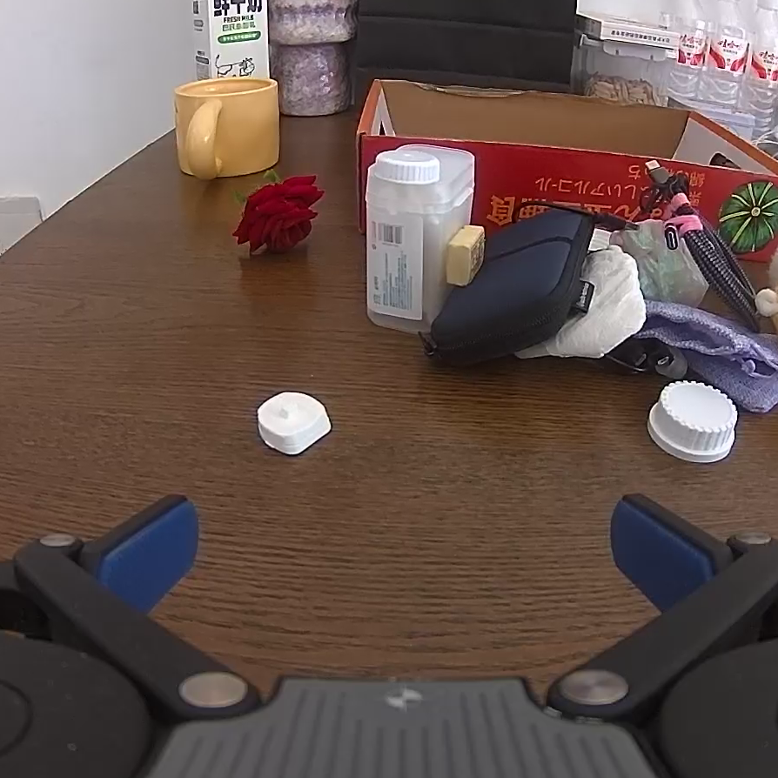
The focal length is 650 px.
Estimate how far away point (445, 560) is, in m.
0.21
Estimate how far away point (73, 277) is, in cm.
38.2
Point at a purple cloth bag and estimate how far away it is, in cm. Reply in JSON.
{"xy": [732, 352], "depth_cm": 27.4}
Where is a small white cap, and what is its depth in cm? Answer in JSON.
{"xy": [294, 423], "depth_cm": 25.8}
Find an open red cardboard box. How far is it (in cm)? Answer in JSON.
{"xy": [584, 177], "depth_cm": 41.4}
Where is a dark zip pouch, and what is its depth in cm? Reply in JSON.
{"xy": [519, 286], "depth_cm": 29.3}
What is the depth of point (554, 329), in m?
0.28
